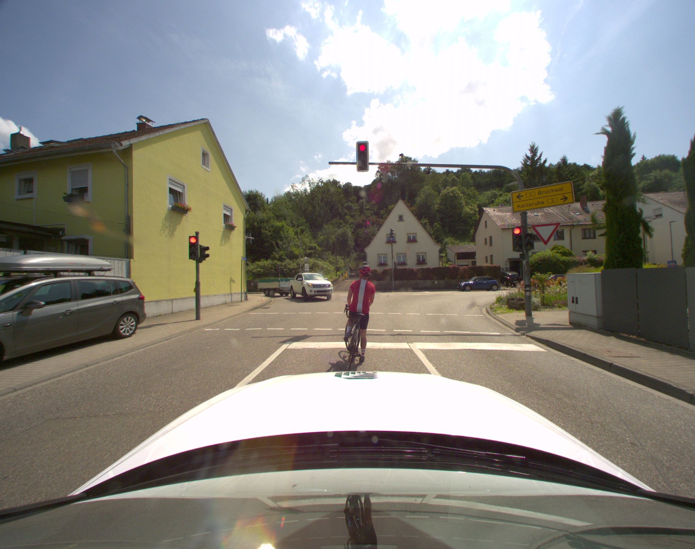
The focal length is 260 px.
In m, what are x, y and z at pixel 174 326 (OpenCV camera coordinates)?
(-5.82, 1.74, 8.49)

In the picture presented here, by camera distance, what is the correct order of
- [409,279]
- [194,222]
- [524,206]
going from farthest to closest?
[409,279] → [194,222] → [524,206]

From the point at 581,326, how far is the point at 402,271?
2249 cm

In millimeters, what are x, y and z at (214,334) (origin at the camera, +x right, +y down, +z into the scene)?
(-3869, 1717, 7311)

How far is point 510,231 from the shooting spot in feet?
110

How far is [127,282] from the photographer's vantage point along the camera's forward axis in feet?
23.1

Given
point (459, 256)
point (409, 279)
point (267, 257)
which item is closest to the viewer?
point (409, 279)

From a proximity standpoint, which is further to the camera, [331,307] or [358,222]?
[358,222]

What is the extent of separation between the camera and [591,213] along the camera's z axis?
25.5 ft

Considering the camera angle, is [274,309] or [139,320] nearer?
[139,320]

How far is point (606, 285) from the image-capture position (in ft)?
20.0

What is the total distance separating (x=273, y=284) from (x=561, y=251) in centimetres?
3145

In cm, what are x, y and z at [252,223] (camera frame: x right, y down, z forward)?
(-1597, -781, 4166)

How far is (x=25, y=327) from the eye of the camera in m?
4.72

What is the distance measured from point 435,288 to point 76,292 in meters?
27.8

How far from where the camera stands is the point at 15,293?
15.5 feet

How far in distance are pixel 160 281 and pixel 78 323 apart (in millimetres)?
5261

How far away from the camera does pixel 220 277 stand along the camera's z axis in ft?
47.9

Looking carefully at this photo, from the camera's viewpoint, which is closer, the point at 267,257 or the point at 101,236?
the point at 101,236

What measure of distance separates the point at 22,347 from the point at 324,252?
149 feet

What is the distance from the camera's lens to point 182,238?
11.8 metres

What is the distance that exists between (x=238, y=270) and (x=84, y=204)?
763 centimetres

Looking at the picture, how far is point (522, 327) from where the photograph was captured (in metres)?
7.10
